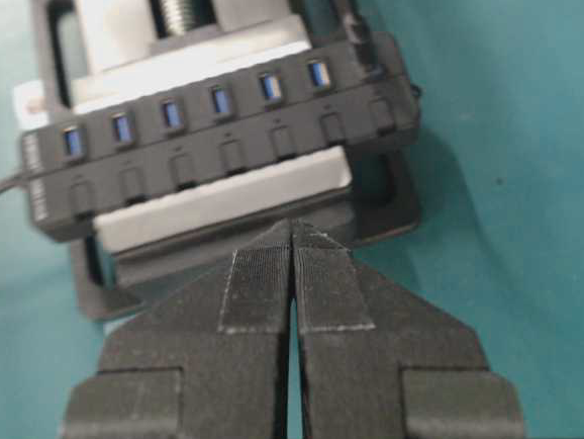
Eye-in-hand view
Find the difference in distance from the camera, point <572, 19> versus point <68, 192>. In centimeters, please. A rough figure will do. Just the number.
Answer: 6
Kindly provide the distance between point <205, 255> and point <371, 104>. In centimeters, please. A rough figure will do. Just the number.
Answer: 9
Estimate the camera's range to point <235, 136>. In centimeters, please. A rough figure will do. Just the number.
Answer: 26
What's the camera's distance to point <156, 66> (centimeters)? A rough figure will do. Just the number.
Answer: 28
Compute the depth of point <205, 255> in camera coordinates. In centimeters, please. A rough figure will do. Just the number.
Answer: 26
